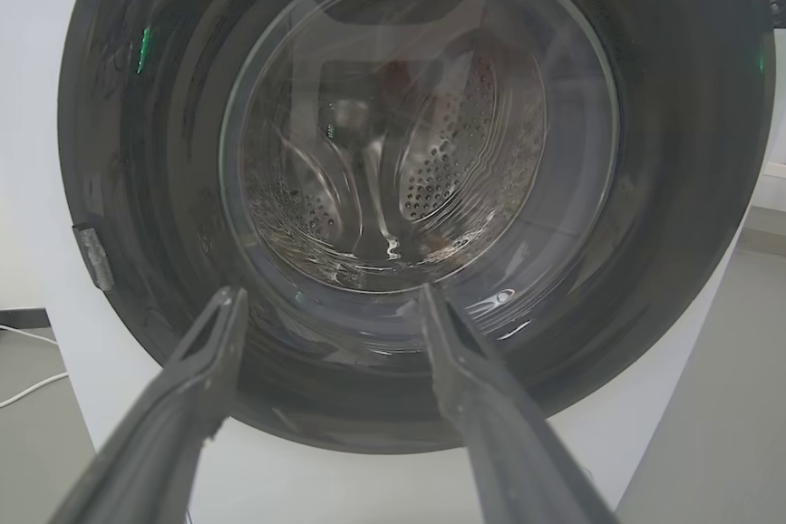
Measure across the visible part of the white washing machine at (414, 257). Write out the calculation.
Actual span ≈ 54.7 cm
Opposite edges: (32, 257), (727, 257)
Span in pixels = 727 - 32 = 695 px
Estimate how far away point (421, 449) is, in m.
0.42
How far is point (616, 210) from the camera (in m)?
0.35
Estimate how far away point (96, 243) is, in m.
0.30
